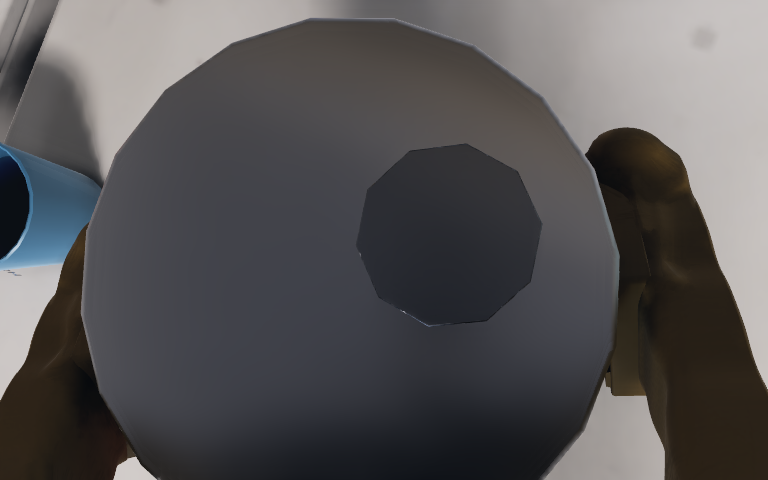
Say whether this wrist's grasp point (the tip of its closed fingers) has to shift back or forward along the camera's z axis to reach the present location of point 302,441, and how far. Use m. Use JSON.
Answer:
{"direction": "back", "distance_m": 0.042}

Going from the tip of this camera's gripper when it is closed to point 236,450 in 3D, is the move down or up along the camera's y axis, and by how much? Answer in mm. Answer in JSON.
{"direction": "down", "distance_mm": 28}

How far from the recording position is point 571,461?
0.393 metres

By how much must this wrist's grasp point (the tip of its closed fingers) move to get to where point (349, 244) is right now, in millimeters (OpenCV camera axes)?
(-2, 0, -41)

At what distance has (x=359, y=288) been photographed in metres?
0.094

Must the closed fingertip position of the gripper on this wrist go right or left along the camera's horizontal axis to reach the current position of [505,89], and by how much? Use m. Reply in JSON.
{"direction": "right", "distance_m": 0.018}

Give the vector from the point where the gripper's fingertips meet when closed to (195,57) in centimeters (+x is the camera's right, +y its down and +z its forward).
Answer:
(-11.1, -11.0, 29.5)

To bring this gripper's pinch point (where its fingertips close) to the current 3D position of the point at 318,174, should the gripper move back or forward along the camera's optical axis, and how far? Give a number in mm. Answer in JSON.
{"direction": "back", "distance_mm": 40}

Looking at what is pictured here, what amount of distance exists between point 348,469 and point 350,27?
0.058 m

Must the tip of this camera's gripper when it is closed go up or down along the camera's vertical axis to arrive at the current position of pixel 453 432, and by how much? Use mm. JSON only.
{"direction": "down", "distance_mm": 24}

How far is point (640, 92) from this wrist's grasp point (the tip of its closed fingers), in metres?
0.310

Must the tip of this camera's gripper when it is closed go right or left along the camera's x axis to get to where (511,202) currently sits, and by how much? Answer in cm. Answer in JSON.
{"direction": "right", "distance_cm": 1.9}

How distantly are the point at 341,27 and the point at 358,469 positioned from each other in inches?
2.29

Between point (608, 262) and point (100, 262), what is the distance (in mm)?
68

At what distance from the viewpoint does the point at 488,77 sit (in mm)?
93

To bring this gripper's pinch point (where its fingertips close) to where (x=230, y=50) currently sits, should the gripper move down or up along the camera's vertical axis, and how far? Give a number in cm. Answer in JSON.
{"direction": "up", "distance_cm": 2.6}

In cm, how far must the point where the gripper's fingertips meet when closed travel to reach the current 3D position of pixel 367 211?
4.3

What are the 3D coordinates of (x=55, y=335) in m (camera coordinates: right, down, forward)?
(-0.051, 0.015, 0.112)

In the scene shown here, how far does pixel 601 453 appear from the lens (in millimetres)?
392

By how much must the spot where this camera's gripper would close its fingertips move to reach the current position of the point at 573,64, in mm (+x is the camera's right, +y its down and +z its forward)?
(109, -99, 267)
